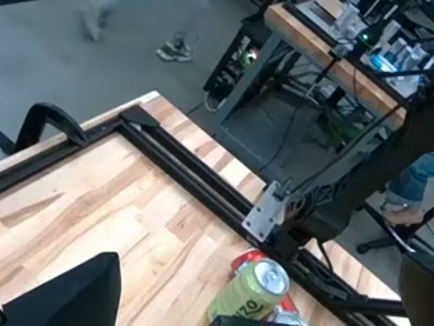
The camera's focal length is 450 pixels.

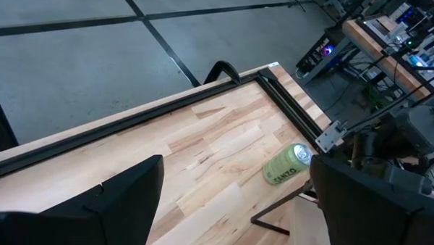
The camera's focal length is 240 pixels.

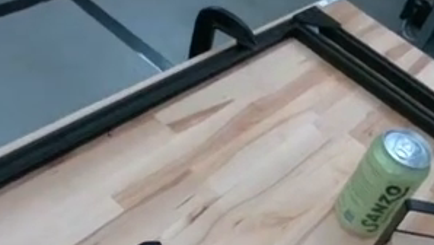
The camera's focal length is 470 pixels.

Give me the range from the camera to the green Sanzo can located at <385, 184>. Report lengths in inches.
18.3in or so.

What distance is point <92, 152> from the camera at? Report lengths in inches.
Depth: 21.2in.

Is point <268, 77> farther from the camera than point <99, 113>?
Yes.

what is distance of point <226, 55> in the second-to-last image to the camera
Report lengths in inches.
The camera is 92.6in from point <226, 55> in the second-to-last image.

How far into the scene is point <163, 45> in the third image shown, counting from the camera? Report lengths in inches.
Looks like 82.5in.

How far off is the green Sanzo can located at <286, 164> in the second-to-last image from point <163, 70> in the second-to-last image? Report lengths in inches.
approx 59.6in

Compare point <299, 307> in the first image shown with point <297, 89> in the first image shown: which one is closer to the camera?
Point <299, 307> in the first image shown is nearer the lens.

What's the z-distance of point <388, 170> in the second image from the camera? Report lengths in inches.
Its depth is about 12.6in.

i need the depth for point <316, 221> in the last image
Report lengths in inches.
Around 20.9in.

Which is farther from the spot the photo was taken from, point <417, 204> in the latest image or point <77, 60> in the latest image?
Looks like point <77, 60> in the latest image.

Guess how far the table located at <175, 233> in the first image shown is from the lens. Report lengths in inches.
Its depth is about 28.5in.

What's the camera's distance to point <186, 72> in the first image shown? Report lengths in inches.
It's 113.8in away.

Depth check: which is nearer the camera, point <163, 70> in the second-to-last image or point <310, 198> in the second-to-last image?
Point <310, 198> in the second-to-last image, by the look of it.

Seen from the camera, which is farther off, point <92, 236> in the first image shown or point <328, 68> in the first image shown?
Point <328, 68> in the first image shown, by depth.

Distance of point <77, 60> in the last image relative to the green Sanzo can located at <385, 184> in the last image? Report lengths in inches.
About 64.1in apart.

